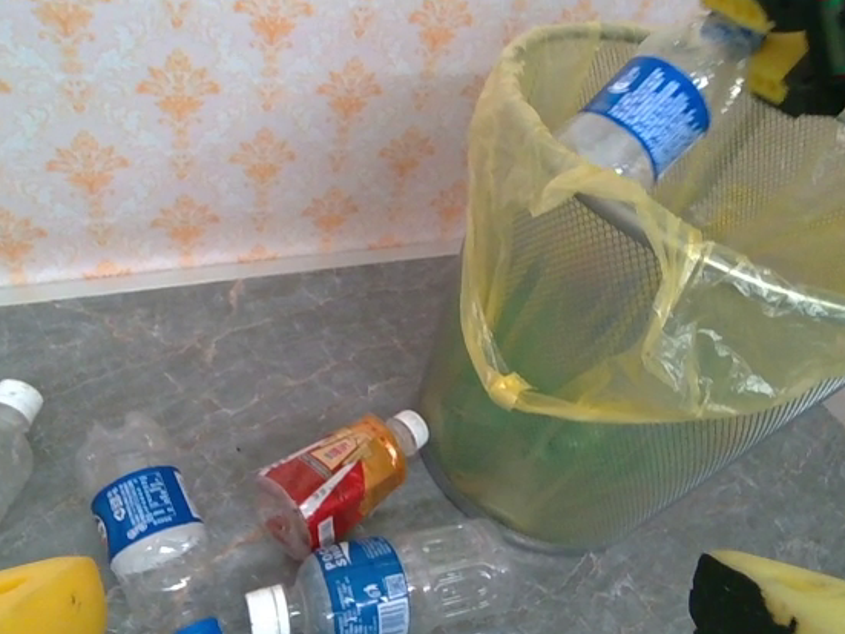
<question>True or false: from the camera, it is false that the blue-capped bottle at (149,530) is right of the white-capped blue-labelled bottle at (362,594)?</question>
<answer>True</answer>
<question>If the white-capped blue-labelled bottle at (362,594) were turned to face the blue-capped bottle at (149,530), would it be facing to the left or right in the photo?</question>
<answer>Left</answer>
